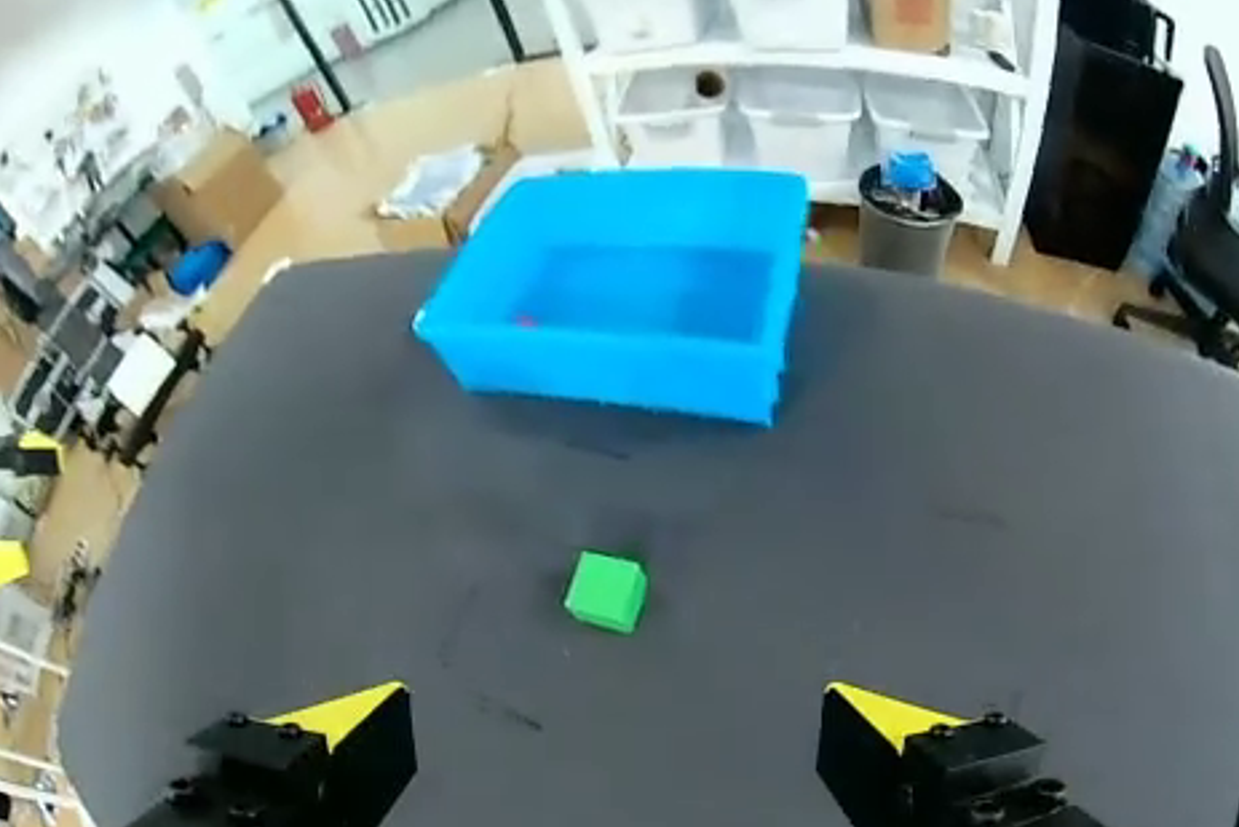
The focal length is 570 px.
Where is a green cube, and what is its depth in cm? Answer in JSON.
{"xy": [608, 587], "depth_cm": 26.7}
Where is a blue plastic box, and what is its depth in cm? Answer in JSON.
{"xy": [627, 287], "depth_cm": 39.5}
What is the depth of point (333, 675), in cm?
30.6
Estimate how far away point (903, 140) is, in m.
1.051
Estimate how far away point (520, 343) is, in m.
0.312
